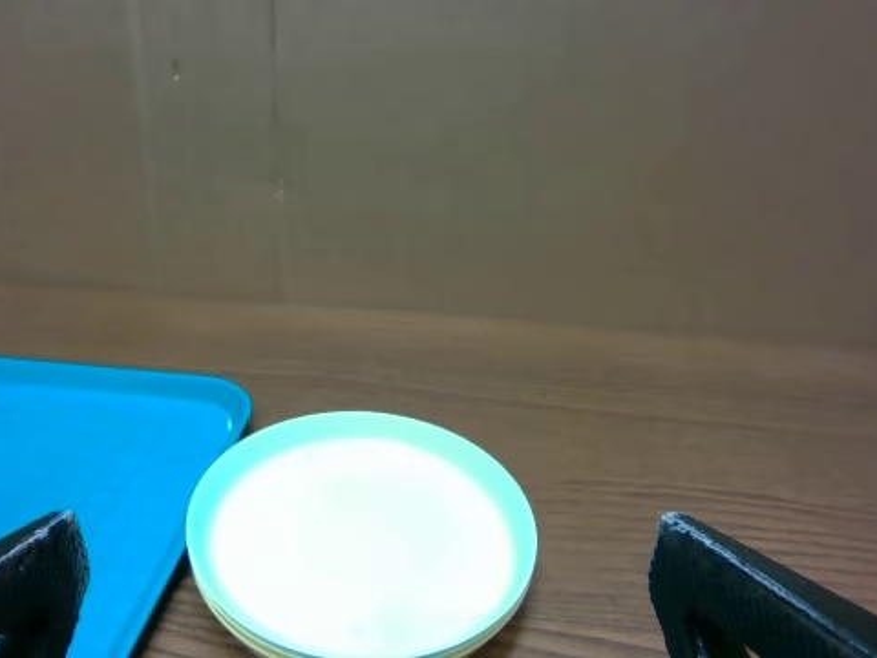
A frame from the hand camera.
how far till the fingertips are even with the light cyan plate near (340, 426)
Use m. 0.264
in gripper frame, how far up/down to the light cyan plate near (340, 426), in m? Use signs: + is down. 0.156
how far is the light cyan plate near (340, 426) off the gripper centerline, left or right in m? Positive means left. 0.019
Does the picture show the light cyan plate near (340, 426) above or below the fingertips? above
